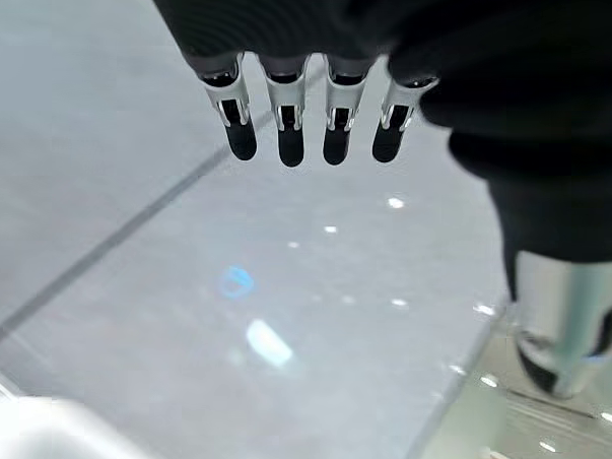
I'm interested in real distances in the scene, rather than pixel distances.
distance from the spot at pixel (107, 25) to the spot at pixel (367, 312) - 25 inches
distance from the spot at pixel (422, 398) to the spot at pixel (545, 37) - 28 inches
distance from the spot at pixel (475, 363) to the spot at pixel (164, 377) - 22 inches
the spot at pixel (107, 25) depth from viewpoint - 20 inches
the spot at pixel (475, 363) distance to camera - 24 inches
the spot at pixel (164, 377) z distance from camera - 18 inches
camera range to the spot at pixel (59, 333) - 16 inches
